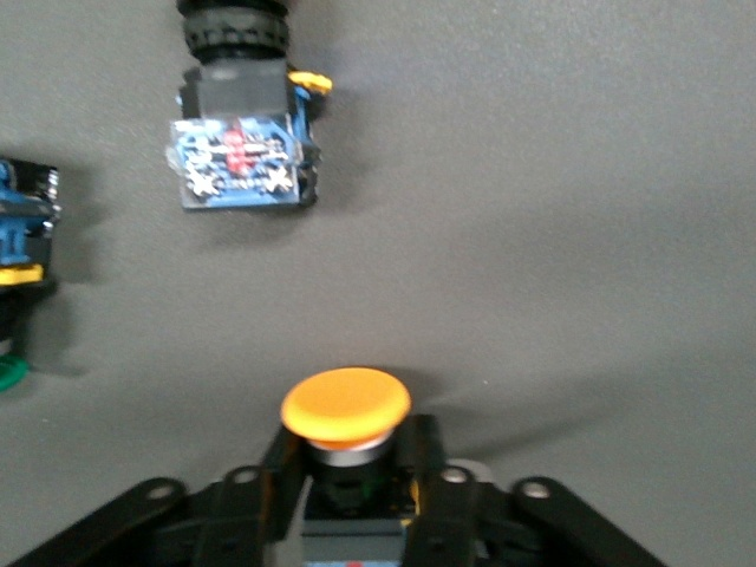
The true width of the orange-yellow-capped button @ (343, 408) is 4 centimetres.
